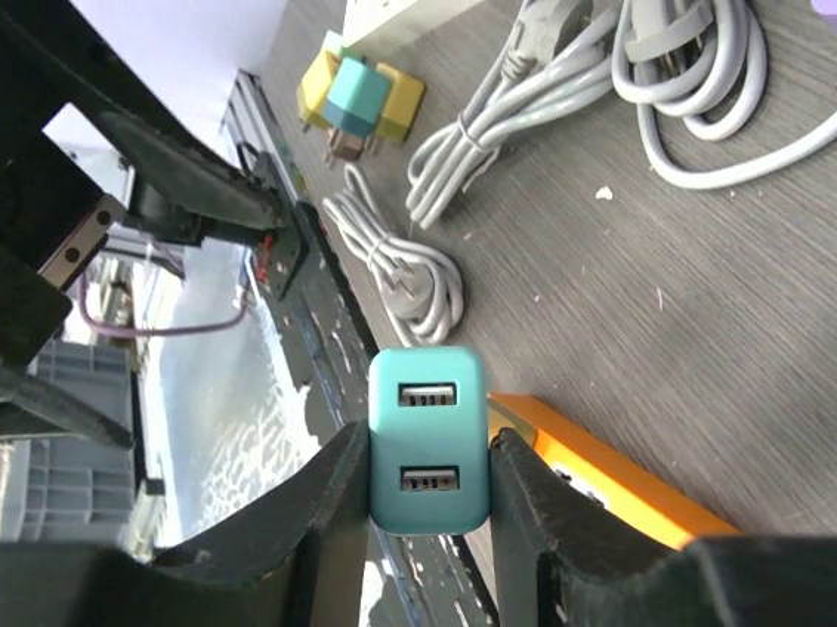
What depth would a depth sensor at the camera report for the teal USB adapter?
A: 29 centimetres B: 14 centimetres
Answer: B
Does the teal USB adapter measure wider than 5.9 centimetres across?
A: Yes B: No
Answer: B
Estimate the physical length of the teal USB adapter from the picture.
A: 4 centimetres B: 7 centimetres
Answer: A
